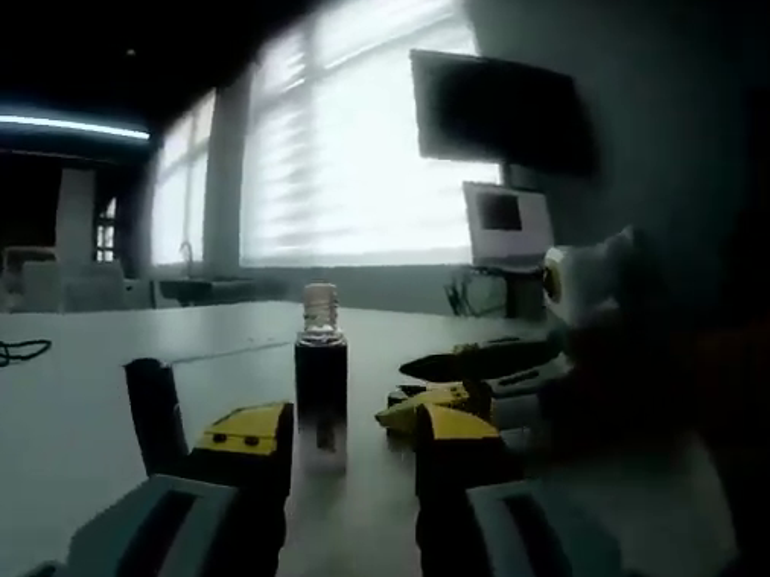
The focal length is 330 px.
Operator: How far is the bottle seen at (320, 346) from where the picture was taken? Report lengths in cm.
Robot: Around 16.5 cm.
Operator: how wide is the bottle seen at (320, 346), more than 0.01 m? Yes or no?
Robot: yes
